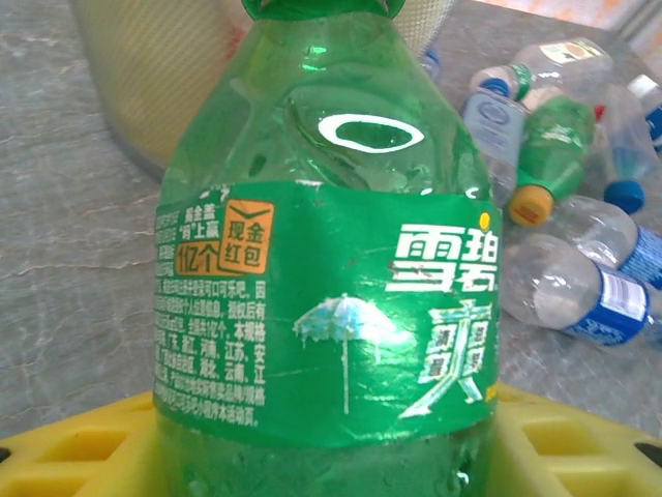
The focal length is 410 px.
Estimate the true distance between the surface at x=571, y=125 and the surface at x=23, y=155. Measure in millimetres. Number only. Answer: 425
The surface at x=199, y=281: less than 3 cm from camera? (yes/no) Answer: no
